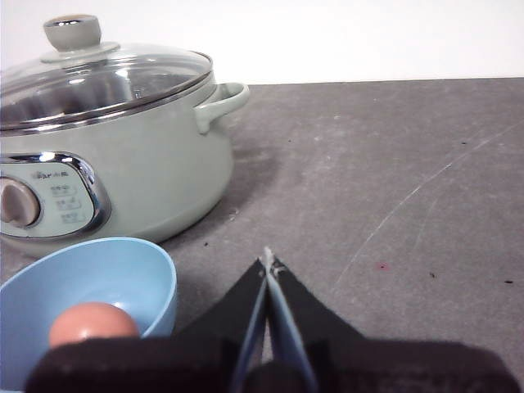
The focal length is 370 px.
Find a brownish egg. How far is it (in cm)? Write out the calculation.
Position in the image: (92, 323)
Edge pixels: (51, 328), (130, 316)
Span in the image = √((130 − 51)² + (328 − 316)²) = 80 px
Real span ≈ 5.0 cm
Depth = focal length × real span ÷ span in the image = 370 × 5.0 ÷ 80 = 23.1 cm
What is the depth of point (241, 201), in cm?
41.1
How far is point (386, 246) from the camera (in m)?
0.324
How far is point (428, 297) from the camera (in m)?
0.273
